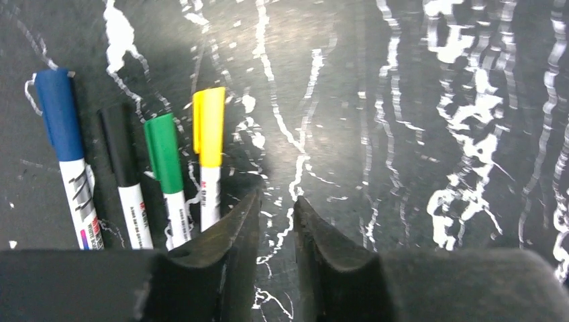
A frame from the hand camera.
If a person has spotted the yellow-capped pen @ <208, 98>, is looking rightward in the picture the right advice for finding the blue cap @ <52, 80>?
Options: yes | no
no

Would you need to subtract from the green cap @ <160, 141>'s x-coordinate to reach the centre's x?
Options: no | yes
no

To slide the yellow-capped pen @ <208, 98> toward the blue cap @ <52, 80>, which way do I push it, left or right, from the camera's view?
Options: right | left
left

